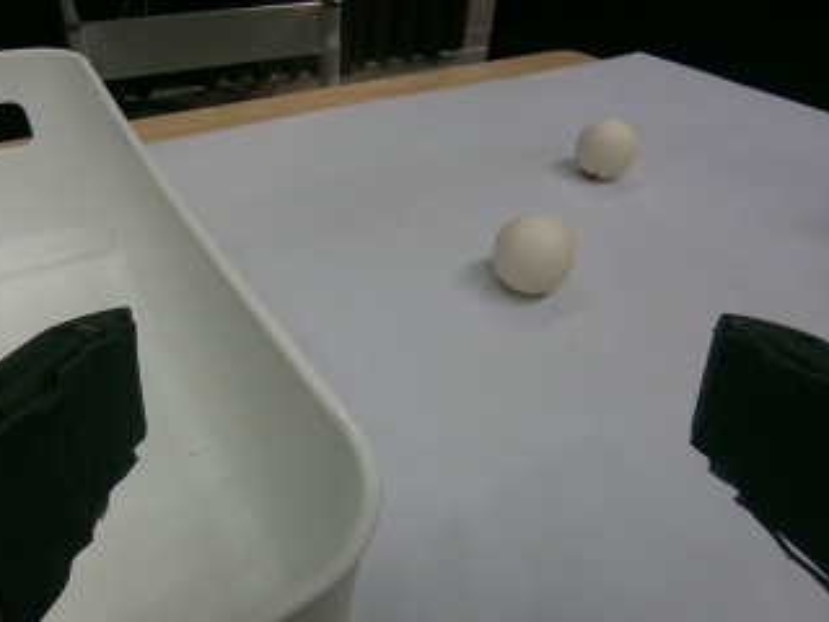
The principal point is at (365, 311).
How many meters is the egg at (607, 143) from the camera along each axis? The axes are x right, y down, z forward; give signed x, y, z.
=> (0.161, -0.112, 0.372)
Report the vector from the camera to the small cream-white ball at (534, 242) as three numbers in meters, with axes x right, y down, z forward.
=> (0.081, -0.033, 0.267)
